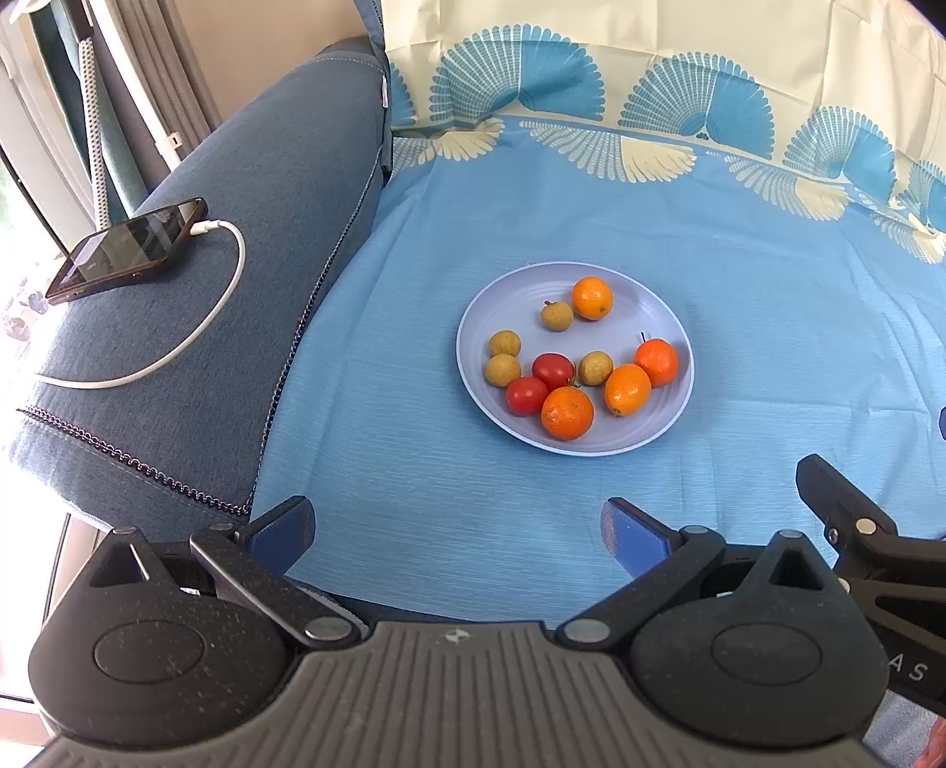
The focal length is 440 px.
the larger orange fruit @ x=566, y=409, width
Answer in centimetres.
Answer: 3.8 centimetres.
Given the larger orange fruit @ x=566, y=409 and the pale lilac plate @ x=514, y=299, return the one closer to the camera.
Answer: The larger orange fruit.
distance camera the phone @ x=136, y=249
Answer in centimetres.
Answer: 24.3 centimetres.
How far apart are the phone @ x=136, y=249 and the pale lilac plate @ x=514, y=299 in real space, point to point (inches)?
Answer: 12.5 inches.
